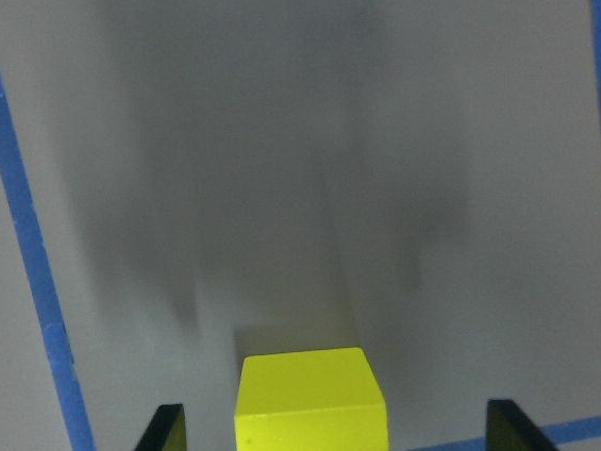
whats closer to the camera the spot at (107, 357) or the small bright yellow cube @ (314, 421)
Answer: The small bright yellow cube @ (314, 421)
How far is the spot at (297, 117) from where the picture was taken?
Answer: 192 mm
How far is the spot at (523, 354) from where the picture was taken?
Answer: 208 mm
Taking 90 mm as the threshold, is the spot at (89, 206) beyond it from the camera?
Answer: Yes
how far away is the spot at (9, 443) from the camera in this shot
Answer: 202 mm
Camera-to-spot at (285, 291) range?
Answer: 200 mm
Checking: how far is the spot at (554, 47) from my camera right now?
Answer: 194 mm
